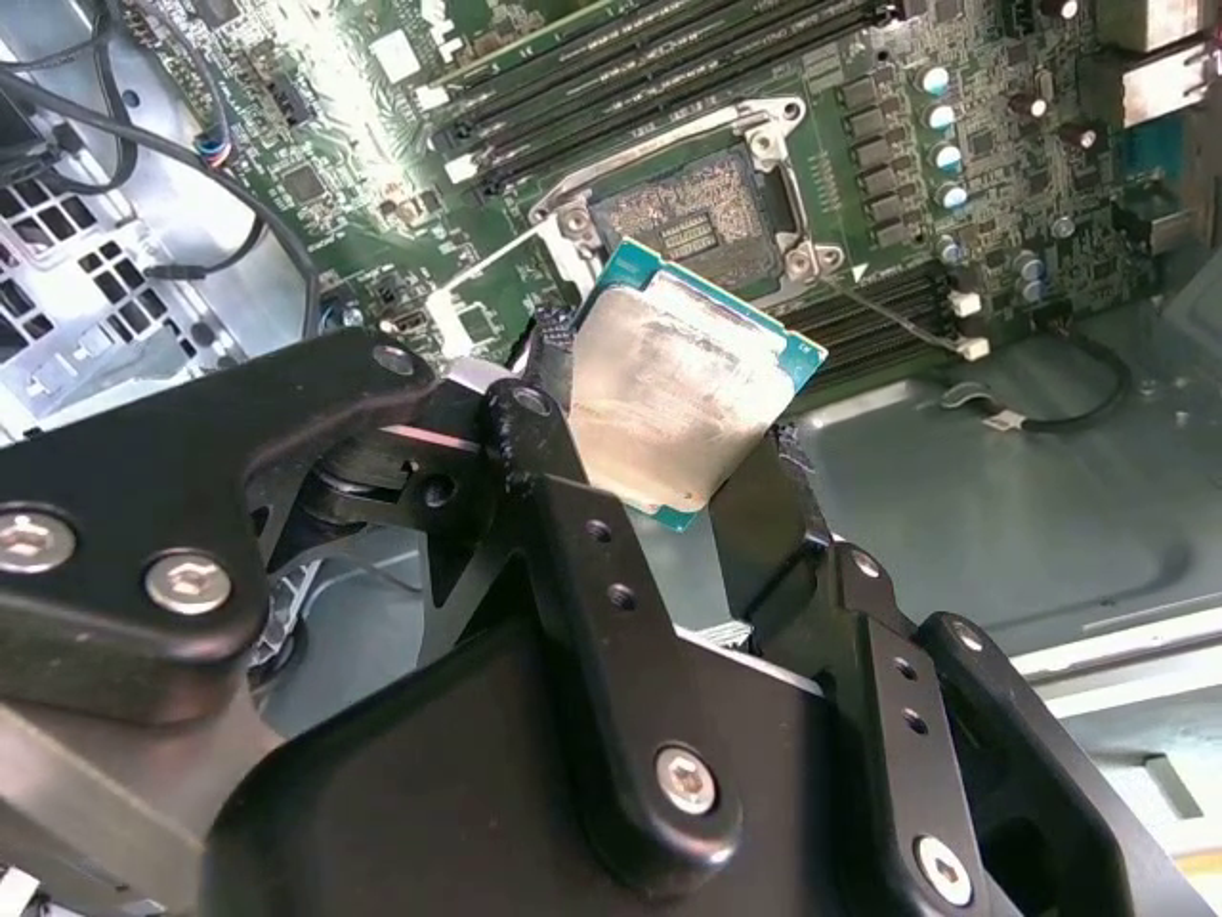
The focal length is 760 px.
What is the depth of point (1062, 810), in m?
0.087
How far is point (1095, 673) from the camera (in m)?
0.192
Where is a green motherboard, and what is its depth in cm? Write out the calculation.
Location: (913, 151)
Endpoints: (256, 192), (1150, 192)
Size in the image = 1150 - 256 = 894 px
Real size ≈ 31.8 cm
Depth = focal length · real size / size in the image = 760 · 31.8 / 894 = 27.0 cm
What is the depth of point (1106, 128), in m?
0.254
